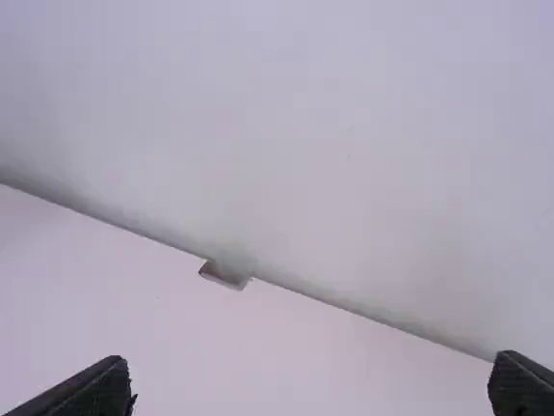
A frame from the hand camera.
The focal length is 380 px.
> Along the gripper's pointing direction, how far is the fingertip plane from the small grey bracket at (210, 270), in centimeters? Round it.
37
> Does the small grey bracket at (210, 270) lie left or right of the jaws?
left
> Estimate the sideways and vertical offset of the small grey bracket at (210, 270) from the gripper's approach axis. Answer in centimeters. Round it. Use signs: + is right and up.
(-14, -19)
